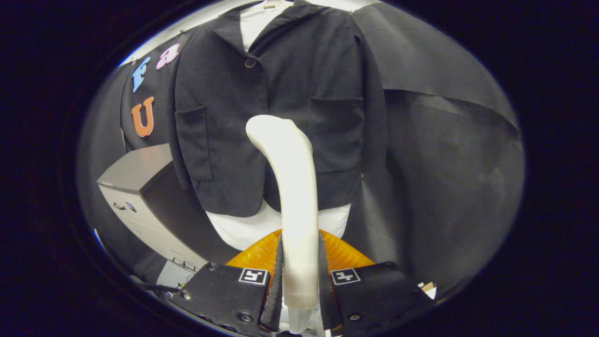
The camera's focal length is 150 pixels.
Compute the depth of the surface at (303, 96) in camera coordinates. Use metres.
0.20 m.
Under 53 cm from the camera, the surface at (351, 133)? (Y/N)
Y.
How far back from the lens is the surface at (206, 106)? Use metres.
0.18 m.
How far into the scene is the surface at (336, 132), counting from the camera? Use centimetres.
23 cm.
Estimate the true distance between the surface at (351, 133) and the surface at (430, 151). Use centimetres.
27 cm.
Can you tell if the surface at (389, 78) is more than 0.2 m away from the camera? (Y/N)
Y.
